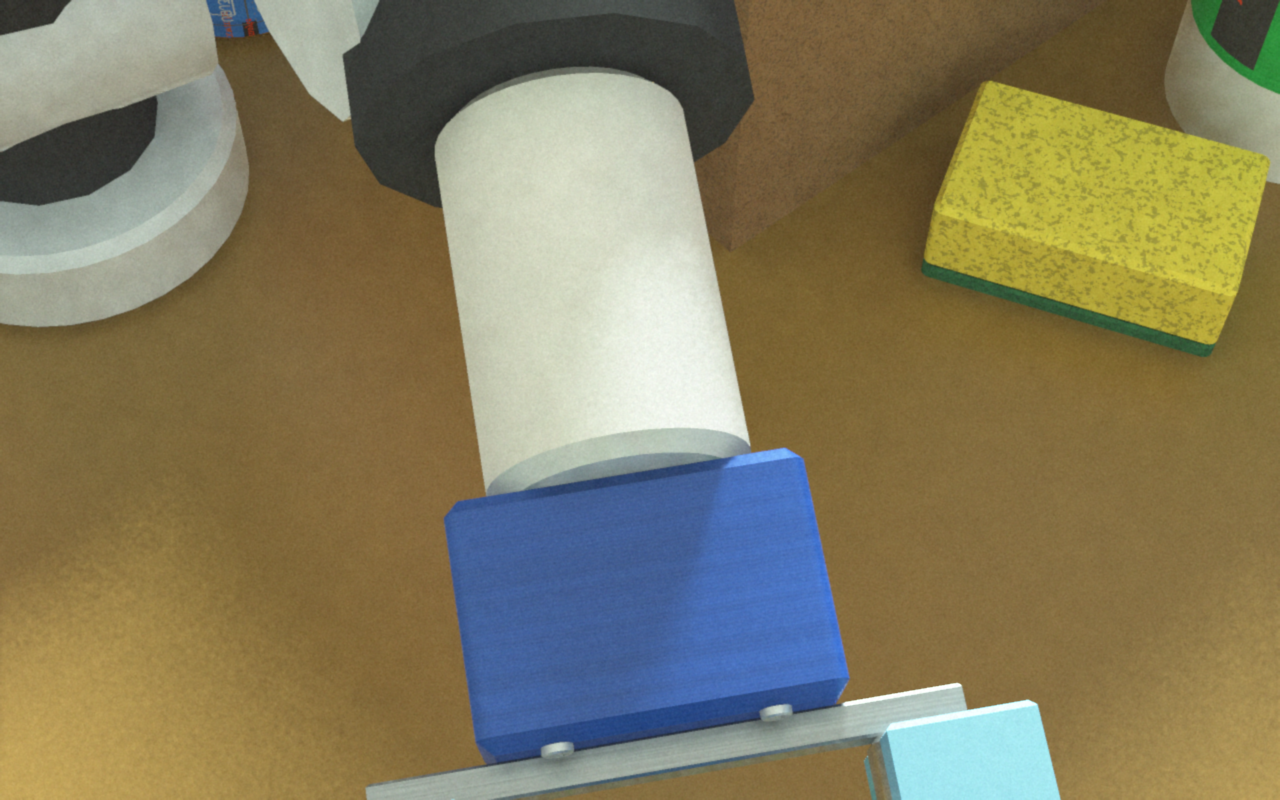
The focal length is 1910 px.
- closer one? the spot at pixel (663, 547) / the sponge at (1096, 217)
- the spot at pixel (663, 547)
- closer one? the spot at pixel (810, 637) / the spot at pixel (1189, 364)
- the spot at pixel (810, 637)
- Give me the range from the camera to the spot at pixel (853, 7). (Unit: mm)
- around 600 mm
- Tell me the distance between the spot at pixel (1198, 179) and the spot at pixel (853, 7). (Unit: mm)
- around 129 mm
- How far into the scene is the spot at pixel (1198, 179), counting from the camera in mm?
- around 625 mm
- Please tell me the depth of the spot at pixel (439, 273) as seen from the camera. (Unit: mm)
- around 644 mm
- Report the depth value at the spot at pixel (318, 500). (Unit: mm)
- around 591 mm
- Checking: how far is the sponge at (1096, 217) from the spot at pixel (663, 547) in mm?
- around 357 mm
